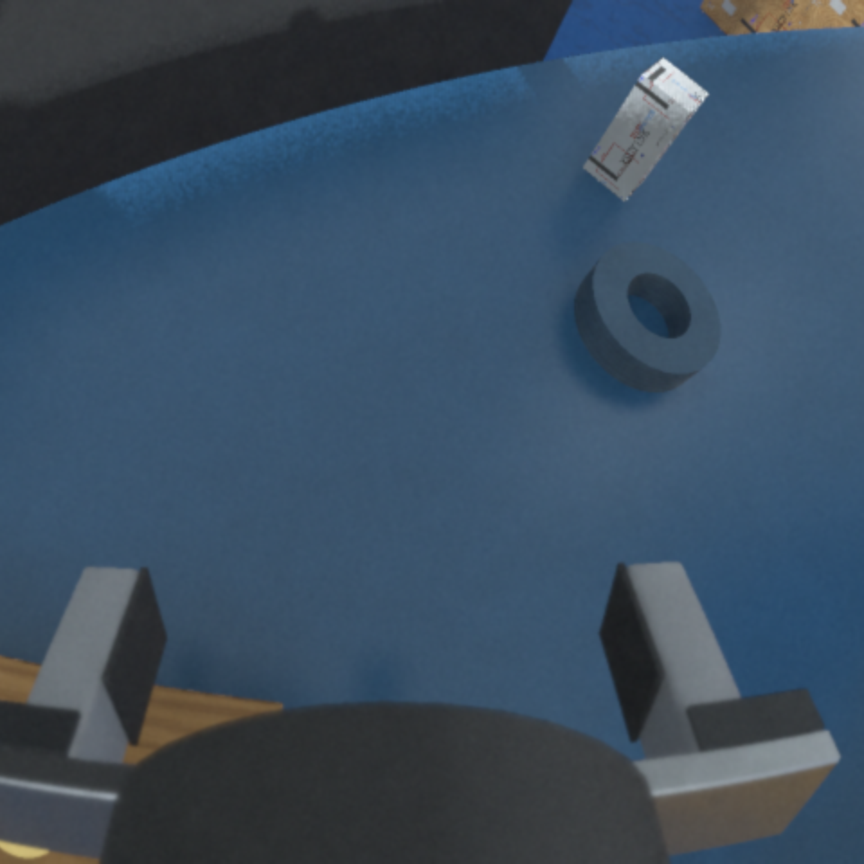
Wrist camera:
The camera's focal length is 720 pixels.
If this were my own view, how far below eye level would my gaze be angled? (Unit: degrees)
64°
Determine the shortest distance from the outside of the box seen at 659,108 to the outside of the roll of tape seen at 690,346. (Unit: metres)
0.040 m
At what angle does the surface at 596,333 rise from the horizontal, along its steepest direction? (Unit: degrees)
90°
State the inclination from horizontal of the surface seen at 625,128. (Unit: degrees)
90°
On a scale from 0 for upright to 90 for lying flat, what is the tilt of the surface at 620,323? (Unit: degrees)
90°
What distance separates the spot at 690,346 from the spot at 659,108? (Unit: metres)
0.106 m
